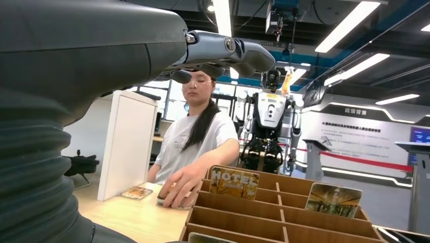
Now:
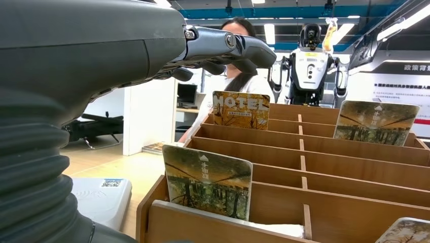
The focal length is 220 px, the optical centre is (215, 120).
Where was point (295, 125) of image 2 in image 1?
[275, 194]
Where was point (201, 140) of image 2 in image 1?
[201, 210]
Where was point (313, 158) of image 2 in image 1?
[292, 229]
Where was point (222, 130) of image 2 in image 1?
[217, 199]
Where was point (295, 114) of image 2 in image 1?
[274, 182]
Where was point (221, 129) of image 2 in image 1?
[216, 198]
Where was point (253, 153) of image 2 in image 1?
[245, 223]
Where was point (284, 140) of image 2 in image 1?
[268, 210]
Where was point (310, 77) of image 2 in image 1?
[270, 116]
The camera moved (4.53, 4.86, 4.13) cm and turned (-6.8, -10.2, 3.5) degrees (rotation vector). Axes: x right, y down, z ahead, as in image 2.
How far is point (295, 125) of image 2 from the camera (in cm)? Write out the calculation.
In image 1: (275, 194)
Lens distortion: small
With the camera's turn undone = (275, 194) rotated by (6.8, 10.2, -3.5) degrees = (321, 165)
Disparity in y = 165 - 125 = 40 px
Pixels from centre = 165 - 120 = 45 px
Depth = (focal length × move down - pixels from centre × move ahead) / disparity = (220 × 4.86 - 45 × 4.13) / 40 = (1069.2 - 185.85) / 40 = 883.35 / 40 = 22.1 cm
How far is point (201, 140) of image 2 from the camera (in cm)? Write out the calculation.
In image 1: (201, 210)
Lens distortion: small
With the camera's turn undone = (201, 210) rotated by (6.8, 10.2, -3.5) degrees = (245, 181)
Disparity in x = 245 - 201 = 44 px
Pixels from centre = 245 - 215 = 30 px
Depth = (focal length × move right - pixels from centre × move ahead) / disparity = (220 × 4.53 - 30 × 4.13) / 44 = (996.6 - 123.9) / 44 = 872.7 / 44 = 19.8 cm
